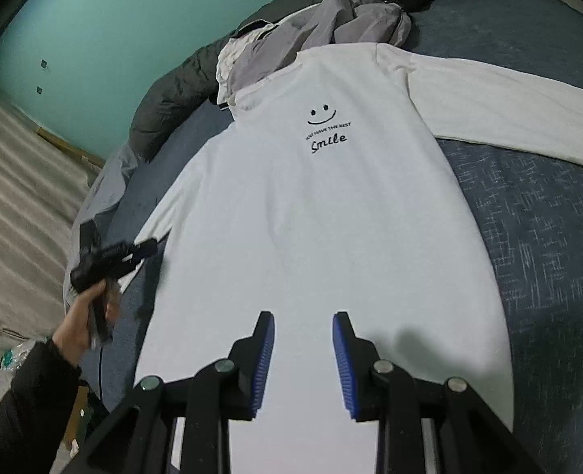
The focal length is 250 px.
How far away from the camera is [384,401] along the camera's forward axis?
59 millimetres

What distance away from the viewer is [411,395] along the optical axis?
56 mm

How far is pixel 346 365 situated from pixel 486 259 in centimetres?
13.3

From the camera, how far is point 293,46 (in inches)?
15.53

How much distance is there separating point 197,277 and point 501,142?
399 millimetres

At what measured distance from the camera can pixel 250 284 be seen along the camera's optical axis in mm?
263

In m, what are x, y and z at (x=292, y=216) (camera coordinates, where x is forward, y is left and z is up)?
(0.267, -0.001, 0.022)

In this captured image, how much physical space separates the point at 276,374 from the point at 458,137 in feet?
0.912

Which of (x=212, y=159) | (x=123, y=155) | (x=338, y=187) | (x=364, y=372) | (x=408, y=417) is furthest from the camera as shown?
(x=123, y=155)

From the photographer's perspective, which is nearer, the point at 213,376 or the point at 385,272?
the point at 213,376

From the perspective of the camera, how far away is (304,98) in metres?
0.335

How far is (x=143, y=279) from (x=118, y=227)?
1.793 ft

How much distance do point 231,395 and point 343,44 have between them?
478mm

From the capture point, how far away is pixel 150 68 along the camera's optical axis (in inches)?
37.45

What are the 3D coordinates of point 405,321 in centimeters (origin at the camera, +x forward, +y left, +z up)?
(15.4, -8.0, -5.8)

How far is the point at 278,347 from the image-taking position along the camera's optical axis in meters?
0.208

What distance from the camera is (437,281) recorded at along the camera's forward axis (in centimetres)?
15.2

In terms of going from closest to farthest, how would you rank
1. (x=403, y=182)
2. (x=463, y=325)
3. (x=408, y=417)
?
1. (x=408, y=417)
2. (x=463, y=325)
3. (x=403, y=182)

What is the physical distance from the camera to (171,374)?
27.9cm

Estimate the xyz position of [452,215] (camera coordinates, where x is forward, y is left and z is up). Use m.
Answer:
(0.165, -0.126, 0.019)

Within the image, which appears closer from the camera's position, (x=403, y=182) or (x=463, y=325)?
(x=463, y=325)

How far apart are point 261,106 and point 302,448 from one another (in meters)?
0.474

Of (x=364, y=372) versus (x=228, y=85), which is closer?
(x=364, y=372)
